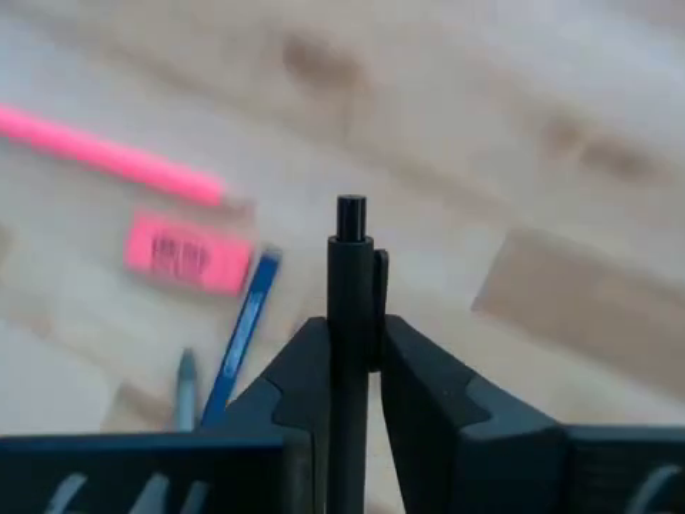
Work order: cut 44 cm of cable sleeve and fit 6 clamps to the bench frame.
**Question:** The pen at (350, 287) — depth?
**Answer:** roughly 3.9 in

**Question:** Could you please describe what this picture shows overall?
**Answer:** A black gripper is holding a slim black pen-like object upright between its two jaws. Below it is a pale wooden surface with darker knots and patches, where a pink pencil-like stick, a pink block with dark markings, a blue stick and a grey-green pointed item are lying towards the left.

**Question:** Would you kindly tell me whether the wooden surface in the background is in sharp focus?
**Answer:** No, the wooden surface looks soft and blurry.

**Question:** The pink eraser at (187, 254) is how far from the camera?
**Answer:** roughly 7.4 in

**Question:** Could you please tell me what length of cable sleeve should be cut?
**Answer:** The cable sleeve should be cut to 44 cm.

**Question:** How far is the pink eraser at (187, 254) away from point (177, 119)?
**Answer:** roughly 2.3 in

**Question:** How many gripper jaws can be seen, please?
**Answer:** Two jaws

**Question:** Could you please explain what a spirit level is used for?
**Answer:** A spirit level is used to check whether a surface is perfectly horizontal or vertical.

